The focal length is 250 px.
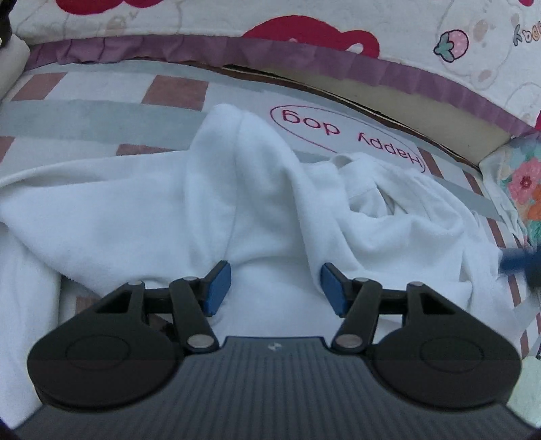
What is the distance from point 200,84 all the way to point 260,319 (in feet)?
0.87

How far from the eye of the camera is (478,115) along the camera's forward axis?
36.3cm

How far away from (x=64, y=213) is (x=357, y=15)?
386 millimetres

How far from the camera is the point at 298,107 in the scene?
0.32m

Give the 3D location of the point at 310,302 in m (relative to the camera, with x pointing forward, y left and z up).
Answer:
(0.155, -0.024, -0.061)

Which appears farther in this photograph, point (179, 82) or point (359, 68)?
point (359, 68)

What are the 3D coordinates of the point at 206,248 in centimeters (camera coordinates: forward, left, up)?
(14.6, 3.9, -2.4)

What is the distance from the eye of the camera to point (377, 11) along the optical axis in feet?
0.81

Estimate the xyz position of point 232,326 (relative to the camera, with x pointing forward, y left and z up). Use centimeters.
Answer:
(13.6, 2.4, -7.0)

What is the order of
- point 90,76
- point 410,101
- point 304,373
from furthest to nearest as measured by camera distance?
1. point 410,101
2. point 90,76
3. point 304,373

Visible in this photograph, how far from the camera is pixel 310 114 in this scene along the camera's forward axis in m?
0.32

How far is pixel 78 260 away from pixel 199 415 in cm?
12.2

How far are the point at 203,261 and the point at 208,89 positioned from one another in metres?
0.22

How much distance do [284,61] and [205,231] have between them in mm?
280

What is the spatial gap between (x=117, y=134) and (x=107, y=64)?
15.6 centimetres

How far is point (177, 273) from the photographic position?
0.13 m

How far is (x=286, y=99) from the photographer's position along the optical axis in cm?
31.7

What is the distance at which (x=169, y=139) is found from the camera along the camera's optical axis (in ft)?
0.70

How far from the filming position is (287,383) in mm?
47

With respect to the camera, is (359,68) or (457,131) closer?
(359,68)

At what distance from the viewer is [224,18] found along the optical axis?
0.840 ft

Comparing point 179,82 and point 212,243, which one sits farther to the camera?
point 179,82

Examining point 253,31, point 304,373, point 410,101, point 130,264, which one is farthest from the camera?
point 410,101
